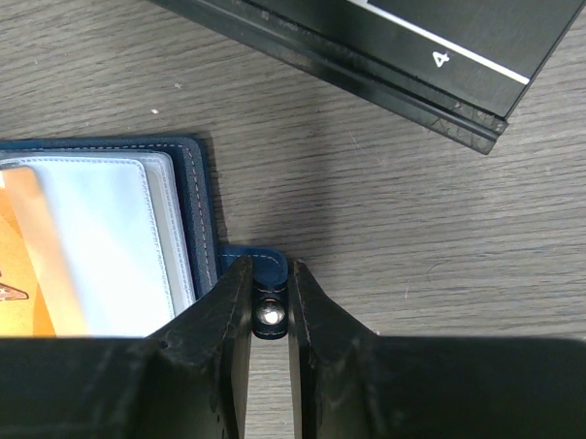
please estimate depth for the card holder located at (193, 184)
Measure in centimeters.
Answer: 13.8 cm.
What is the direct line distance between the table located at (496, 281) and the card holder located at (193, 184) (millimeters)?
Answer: 107 mm.
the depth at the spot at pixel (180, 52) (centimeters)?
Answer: 12.5 cm.
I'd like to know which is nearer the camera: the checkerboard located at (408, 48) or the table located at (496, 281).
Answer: The checkerboard.
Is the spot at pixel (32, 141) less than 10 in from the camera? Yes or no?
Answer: Yes.
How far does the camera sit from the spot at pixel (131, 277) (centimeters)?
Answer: 15.0 cm.
